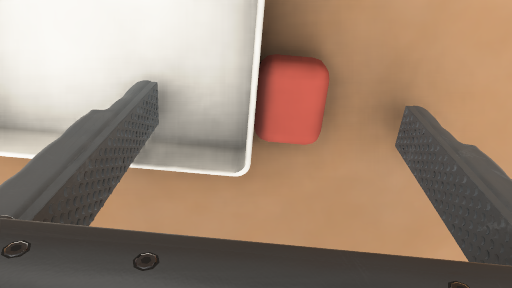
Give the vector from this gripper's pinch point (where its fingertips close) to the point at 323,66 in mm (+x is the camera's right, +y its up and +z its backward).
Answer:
(21, 22, 17)

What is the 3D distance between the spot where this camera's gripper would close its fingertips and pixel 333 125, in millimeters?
37

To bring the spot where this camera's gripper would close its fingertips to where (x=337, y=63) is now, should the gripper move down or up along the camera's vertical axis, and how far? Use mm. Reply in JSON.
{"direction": "up", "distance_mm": 28}

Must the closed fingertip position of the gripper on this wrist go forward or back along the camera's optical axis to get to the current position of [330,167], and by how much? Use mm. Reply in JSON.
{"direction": "forward", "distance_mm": 29}

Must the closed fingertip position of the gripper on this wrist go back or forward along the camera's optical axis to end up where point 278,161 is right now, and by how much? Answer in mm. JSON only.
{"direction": "forward", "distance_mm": 28}

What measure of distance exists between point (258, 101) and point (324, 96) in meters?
0.03

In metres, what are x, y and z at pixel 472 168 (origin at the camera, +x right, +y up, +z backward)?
(0.079, -0.009, -0.141)

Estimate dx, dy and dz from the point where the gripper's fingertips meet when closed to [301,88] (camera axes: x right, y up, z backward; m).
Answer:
(0.010, 0.011, 0.019)

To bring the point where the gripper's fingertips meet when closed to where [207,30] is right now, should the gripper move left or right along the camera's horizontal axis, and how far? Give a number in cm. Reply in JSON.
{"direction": "left", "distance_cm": 3.8}

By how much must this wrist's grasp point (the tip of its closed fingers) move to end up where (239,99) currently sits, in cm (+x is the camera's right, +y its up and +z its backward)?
(-2.2, 0.9, -0.9)

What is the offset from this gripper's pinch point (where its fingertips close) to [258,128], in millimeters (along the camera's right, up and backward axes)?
(-11, -8, 6)

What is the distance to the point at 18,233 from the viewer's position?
0.248 ft

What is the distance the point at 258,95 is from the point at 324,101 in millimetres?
33

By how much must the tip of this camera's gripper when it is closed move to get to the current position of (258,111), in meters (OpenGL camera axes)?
(-0.011, 0.001, 0.009)

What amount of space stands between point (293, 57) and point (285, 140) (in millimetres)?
43

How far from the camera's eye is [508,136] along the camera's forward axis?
0.22m

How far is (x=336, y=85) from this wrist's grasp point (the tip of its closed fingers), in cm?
3.7

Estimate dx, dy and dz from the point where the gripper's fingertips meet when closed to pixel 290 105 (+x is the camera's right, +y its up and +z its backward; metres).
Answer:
(0.005, 0.003, 0.015)

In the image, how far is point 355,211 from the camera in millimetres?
249

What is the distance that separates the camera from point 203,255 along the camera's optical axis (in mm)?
74
